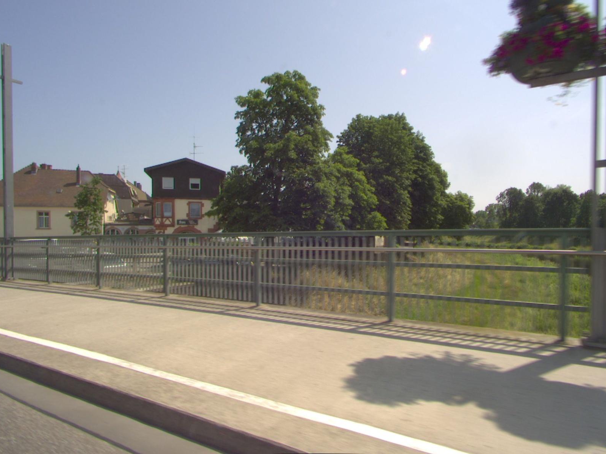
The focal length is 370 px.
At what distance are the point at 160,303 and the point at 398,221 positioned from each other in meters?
36.0

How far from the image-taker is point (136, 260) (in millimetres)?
8438

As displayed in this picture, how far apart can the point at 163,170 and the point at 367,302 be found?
3004 centimetres

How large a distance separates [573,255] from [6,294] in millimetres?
11229

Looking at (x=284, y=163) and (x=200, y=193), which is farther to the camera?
(x=200, y=193)

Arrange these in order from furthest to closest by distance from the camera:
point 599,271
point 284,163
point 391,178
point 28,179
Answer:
point 28,179 > point 391,178 > point 284,163 > point 599,271

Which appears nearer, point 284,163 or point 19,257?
point 19,257

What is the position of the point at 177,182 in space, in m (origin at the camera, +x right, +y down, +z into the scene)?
(-15.16, -5.12, 45.62)

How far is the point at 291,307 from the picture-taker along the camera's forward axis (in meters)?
22.8

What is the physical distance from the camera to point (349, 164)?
34.0 meters

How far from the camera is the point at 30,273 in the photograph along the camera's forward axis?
1125cm

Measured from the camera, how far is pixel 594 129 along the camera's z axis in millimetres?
4067

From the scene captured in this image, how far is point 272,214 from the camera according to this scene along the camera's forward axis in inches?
942

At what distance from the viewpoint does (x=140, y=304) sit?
23.8 ft

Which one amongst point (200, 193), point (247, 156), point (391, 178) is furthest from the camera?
point (200, 193)

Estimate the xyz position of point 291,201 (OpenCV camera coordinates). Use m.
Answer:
(-0.74, -1.63, 25.25)

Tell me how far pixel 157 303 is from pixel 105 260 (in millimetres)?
2941

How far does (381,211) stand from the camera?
39.9 metres

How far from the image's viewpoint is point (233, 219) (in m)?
25.3

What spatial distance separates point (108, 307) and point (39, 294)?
3.09 metres

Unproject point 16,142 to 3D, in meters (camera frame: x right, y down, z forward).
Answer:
(-8.97, -2.55, 12.06)

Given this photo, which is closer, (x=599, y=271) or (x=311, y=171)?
(x=599, y=271)

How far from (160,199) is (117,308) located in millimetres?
40875
